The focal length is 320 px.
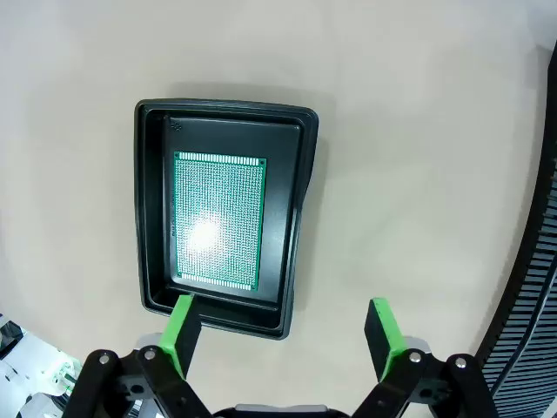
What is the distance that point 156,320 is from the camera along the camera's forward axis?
0.315 meters

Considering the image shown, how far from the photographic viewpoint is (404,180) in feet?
0.755

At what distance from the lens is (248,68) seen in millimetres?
222

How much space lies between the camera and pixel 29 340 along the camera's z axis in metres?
0.537

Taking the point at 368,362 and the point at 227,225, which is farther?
the point at 368,362

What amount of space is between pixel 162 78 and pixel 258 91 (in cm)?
8.6

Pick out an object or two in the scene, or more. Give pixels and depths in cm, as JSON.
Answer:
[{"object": "long black ribbed rack", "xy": [531, 288], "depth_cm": 21.5}]

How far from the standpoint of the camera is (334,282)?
0.873ft

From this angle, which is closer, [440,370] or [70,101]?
[440,370]

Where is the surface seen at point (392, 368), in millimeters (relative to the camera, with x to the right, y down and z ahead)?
(37, 49, 87)

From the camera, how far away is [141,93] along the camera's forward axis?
240mm

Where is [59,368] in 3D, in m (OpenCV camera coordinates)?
(-0.527, 0.363, 0.552)

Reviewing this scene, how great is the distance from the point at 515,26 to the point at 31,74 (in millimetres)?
491

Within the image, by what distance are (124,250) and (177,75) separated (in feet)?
0.590

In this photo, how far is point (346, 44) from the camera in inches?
8.08

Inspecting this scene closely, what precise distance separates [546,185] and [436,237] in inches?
4.49

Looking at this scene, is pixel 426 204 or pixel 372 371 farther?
pixel 372 371

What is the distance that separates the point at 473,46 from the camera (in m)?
0.186
